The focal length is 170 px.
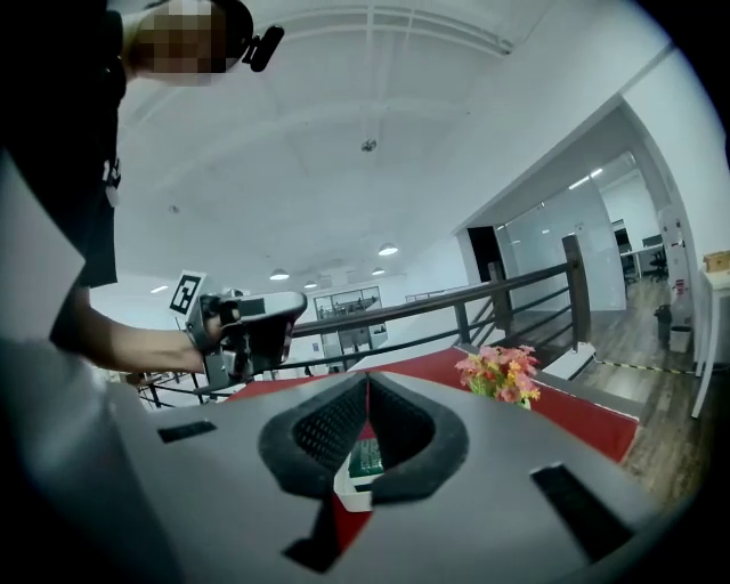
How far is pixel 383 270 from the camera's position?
18.398ft

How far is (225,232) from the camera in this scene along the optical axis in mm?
3382

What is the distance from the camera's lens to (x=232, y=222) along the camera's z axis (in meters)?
3.24

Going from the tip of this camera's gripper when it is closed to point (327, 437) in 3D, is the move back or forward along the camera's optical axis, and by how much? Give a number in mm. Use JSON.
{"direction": "back", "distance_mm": 40}

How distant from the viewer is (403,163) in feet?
9.73

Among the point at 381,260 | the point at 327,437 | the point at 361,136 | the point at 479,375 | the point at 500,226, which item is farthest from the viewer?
the point at 381,260

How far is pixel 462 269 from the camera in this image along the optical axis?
3.69 m

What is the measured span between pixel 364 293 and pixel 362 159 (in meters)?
3.89

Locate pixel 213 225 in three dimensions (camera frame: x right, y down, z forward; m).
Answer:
(-3.512, -1.428, 3.050)

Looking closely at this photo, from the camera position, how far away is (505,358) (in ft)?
0.83

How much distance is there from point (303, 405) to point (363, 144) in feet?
8.46

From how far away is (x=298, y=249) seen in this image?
4.78 meters

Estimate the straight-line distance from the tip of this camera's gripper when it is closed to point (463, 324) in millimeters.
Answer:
1097

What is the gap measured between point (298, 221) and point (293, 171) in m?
1.38

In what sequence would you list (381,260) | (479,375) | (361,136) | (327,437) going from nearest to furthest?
(327,437) < (479,375) < (361,136) < (381,260)

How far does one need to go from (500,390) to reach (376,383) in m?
0.28

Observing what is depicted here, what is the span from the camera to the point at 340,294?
571.5 centimetres

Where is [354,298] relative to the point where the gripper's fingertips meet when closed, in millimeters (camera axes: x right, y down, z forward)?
(-428, 302, 5570)

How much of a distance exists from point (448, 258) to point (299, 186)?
148.43 inches

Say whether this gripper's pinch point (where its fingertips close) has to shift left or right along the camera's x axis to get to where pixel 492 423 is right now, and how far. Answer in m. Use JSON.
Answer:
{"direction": "right", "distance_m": 0.054}

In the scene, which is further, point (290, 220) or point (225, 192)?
point (290, 220)

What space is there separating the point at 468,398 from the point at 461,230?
448.6cm

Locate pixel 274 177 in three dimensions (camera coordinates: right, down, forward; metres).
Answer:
(-1.697, -2.014, 2.612)

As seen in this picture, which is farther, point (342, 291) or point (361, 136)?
point (342, 291)

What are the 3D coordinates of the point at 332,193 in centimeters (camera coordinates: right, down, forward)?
(-73.7, -200.0, 335.5)

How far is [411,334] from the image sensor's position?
2.35 metres

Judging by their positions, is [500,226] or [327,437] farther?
[500,226]
